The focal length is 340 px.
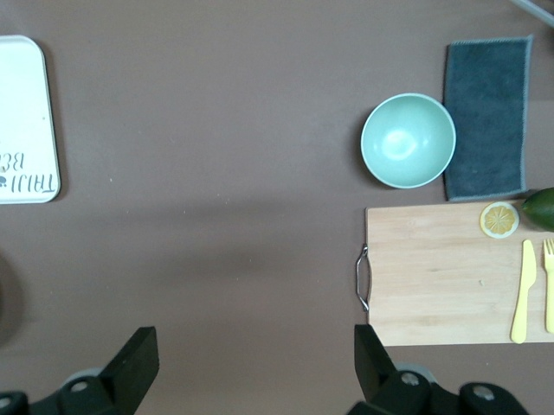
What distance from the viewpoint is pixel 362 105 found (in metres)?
0.52

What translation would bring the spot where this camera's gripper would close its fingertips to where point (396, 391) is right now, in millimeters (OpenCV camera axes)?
(46, -6, -65)

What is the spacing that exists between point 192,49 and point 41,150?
1.001 feet

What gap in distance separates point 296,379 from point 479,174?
1.517 ft

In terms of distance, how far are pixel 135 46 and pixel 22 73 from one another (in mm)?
194

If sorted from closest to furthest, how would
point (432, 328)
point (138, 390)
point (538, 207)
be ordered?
1. point (138, 390)
2. point (538, 207)
3. point (432, 328)

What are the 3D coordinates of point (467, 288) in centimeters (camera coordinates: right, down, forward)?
(30.6, 12.9, 54.0)

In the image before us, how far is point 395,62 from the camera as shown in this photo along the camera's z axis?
1.674 feet

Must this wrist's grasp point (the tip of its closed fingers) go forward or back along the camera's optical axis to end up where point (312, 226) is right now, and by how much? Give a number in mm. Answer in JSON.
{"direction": "forward", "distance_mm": 387}

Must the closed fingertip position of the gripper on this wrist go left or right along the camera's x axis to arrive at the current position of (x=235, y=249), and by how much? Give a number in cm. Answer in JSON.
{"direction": "left", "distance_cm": 6.2}

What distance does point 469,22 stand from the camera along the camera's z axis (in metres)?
0.50

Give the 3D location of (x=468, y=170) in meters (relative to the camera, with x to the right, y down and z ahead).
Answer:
(0.298, -0.060, 0.523)

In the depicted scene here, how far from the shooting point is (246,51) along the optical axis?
1.704 feet

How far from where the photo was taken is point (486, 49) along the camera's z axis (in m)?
0.50

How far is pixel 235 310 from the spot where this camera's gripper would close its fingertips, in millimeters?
435

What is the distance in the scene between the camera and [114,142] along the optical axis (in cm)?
55.0

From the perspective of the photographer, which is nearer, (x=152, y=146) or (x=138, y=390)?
(x=138, y=390)

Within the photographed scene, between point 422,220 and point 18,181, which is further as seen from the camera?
point 18,181

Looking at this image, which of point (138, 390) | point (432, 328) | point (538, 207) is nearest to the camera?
point (138, 390)

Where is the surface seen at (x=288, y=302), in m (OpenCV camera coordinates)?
(0.016, 0.159, 0.571)

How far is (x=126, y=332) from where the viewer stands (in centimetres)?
59.5

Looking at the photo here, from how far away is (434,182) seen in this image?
0.53 metres

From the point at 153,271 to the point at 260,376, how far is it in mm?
266

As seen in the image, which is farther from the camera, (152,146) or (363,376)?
(152,146)

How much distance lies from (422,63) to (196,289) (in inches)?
20.30

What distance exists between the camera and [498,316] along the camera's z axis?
544 mm

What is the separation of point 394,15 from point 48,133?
583mm
